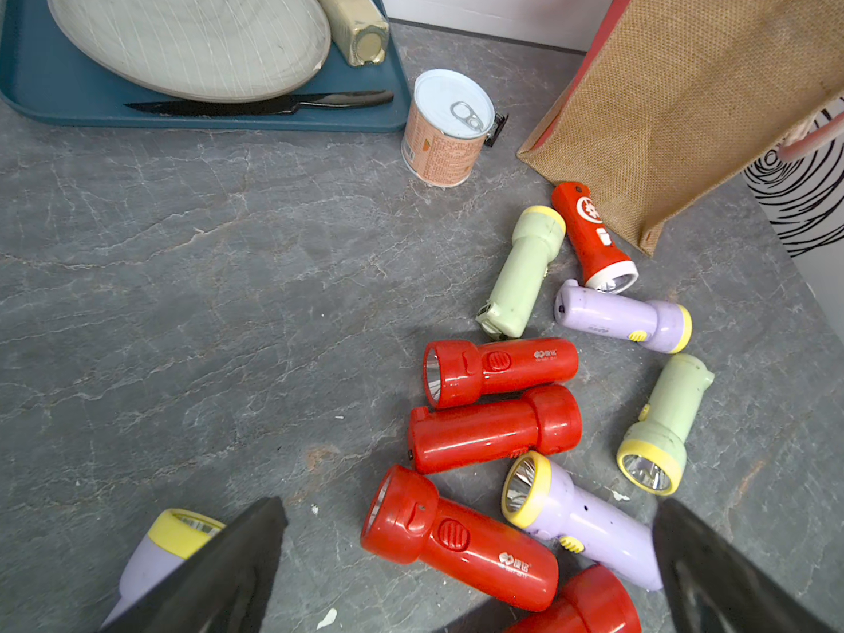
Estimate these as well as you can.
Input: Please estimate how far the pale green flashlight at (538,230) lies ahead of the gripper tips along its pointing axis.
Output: approximately 26.4 centimeters
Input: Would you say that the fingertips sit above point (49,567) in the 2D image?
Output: yes
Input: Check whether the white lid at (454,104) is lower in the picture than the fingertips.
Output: no
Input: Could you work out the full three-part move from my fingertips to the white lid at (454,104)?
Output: 1.1 centimeters to the left, 7.4 centimeters up, 31.4 centimeters forward
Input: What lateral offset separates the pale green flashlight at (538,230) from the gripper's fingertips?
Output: 6.3 centimeters to the right
